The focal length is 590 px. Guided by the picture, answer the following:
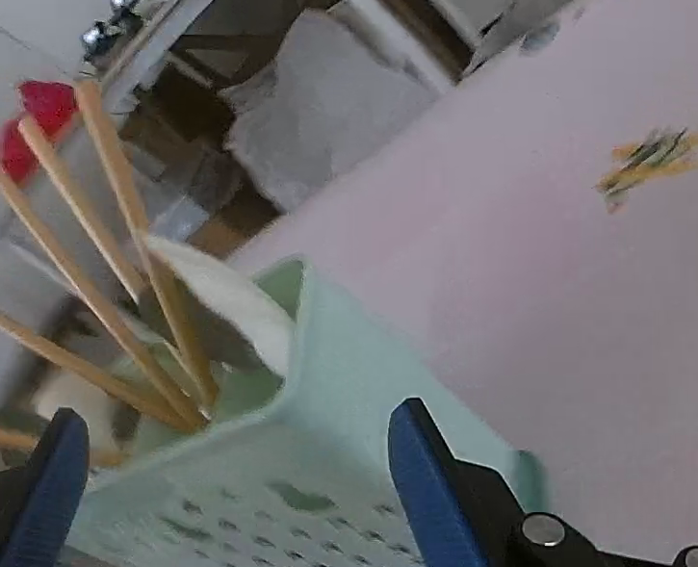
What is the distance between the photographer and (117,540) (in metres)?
0.209

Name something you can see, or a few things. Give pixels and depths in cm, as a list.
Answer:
- caddy (299, 405): 14.1 cm

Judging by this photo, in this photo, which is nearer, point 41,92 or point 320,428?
point 320,428

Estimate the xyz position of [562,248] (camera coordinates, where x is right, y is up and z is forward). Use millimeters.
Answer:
(114, 17, 300)

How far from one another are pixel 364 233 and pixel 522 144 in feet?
0.472

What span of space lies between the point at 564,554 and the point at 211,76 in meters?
2.315

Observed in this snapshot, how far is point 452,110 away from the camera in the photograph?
476mm

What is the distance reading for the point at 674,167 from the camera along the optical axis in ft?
0.878

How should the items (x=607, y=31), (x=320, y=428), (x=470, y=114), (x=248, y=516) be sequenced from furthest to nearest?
1. (x=470, y=114)
2. (x=607, y=31)
3. (x=248, y=516)
4. (x=320, y=428)

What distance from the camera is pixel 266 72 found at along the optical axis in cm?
159.0

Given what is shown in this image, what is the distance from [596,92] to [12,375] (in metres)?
1.822

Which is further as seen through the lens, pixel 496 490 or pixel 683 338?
pixel 683 338

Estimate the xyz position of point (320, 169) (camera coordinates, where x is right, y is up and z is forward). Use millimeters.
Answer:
(-73, 299, 1549)

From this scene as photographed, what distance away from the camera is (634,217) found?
27.3 centimetres

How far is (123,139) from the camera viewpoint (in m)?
1.949

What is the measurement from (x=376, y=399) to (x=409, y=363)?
0.028 m

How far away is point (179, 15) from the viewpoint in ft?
2.903

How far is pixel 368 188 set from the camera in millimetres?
504
